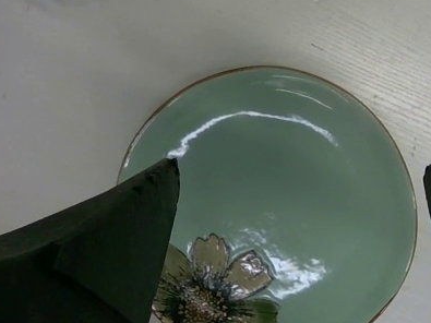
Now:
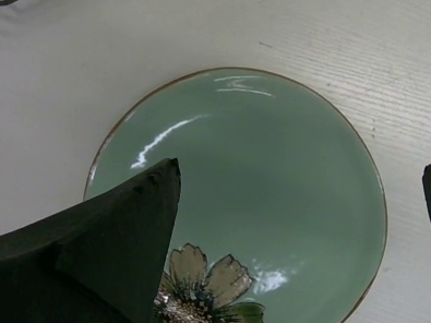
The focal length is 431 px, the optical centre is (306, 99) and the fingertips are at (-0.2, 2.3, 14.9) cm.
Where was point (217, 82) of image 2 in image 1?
[264, 80]
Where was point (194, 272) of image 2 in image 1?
[216, 262]
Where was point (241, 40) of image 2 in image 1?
[293, 39]
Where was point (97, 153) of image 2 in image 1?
[136, 134]
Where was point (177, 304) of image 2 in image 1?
[194, 291]
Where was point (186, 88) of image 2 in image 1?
[233, 82]
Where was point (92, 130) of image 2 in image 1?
[136, 107]
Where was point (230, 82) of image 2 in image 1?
[277, 81]
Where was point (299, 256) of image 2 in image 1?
[322, 262]
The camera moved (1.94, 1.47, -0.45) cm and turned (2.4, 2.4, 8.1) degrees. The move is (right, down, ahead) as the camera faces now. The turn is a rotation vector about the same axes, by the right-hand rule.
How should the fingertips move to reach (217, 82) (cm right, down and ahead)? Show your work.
Match in image 1: (264, 80)
Lens distortion: small
With the camera's turn undone = (264, 80) rotated by (-2.4, -2.4, -8.1) degrees = (245, 105)
Disparity in x = 245 - 217 = 28 px
Pixels from centre = 245 - 306 = -61 px
Depth = (focal length * move right - pixels from centre * move ahead) / disparity = (431 * 1.94 - (-61) * (-0.45)) / 28 = (836.14 - 27.45) / 28 = 808.69 / 28 = 28.9 cm
Right of the camera = (x - centre x) * depth / focal length = (217 - 306) * 28.9 / 431 = -6.0 cm
Down from the camera = (y - centre y) * depth / focal length = (82 - 99) * 28.9 / 431 = -1.1 cm
Offset = (right, down, depth) - fingertips = (-6.0, -1.1, 28.9) - (-0.2, 2.3, 14.9) = (-5.8, -3.4, 14.0) cm
If I closed now, would that point be between the fingertips? no
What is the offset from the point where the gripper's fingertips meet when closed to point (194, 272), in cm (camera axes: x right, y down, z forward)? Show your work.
Match in image 1: (216, 262)
Lens distortion: small
With the camera's turn undone = (216, 262) rotated by (-2.4, -2.4, -8.1) degrees = (221, 297)
Disparity in x = 221 - 194 = 27 px
Pixels from centre = 221 - 306 = -85 px
Depth = (focal length * move right - pixels from centre * move ahead) / disparity = (431 * 1.94 - (-85) * (-0.45)) / 27 = (836.14 - 38.25) / 27 = 797.89 / 27 = 29.6 cm
Right of the camera = (x - centre x) * depth / focal length = (194 - 306) * 29.6 / 431 = -7.7 cm
Down from the camera = (y - centre y) * depth / focal length = (272 - 99) * 29.6 / 431 = 11.9 cm
Offset = (right, down, depth) - fingertips = (-7.7, 11.9, 29.6) - (-0.2, 2.3, 14.9) = (-7.5, 9.6, 14.7) cm
If I closed now, would that point be between the fingertips? no
